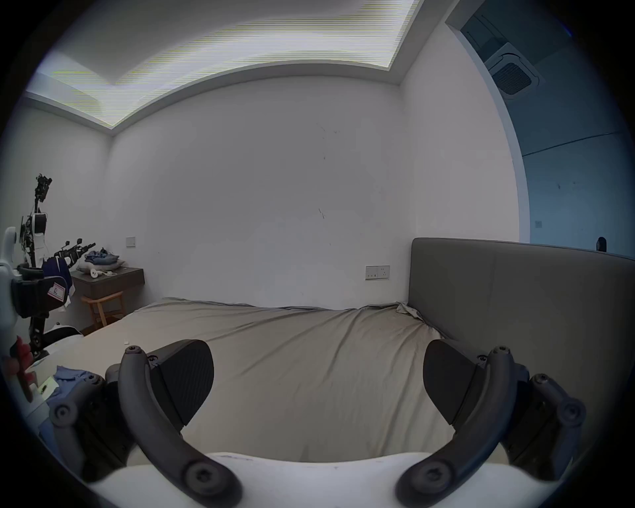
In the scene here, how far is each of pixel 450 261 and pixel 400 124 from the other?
111.4 cm

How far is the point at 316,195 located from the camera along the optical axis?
1220 millimetres

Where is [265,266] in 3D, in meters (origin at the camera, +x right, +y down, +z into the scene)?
(-0.359, 0.085, 1.266)

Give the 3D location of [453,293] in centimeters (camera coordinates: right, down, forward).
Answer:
(66.4, 19.1, 75.4)

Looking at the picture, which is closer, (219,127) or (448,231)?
(448,231)

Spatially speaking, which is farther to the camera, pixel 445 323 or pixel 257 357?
pixel 445 323

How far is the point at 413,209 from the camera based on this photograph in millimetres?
1233

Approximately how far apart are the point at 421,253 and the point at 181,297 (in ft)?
6.053

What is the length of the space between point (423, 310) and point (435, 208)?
641 mm

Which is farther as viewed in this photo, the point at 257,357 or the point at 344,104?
the point at 344,104

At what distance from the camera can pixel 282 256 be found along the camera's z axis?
126.1 cm

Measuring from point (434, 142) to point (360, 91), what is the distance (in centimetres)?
75.7

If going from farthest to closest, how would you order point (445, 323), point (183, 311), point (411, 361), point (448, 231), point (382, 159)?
point (382, 159), point (183, 311), point (448, 231), point (445, 323), point (411, 361)

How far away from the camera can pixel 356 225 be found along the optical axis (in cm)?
124.4

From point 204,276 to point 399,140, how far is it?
1814mm

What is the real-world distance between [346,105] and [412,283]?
4.626 feet

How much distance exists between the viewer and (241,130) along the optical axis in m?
1.155

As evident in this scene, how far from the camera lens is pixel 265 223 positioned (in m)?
1.236

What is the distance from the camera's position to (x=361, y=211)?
123.4 centimetres

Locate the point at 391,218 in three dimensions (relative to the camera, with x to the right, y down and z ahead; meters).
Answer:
(0.518, -0.250, 1.240)

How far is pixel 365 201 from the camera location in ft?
4.024

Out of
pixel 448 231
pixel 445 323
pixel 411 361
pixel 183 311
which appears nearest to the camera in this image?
pixel 411 361

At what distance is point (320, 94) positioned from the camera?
3.696ft
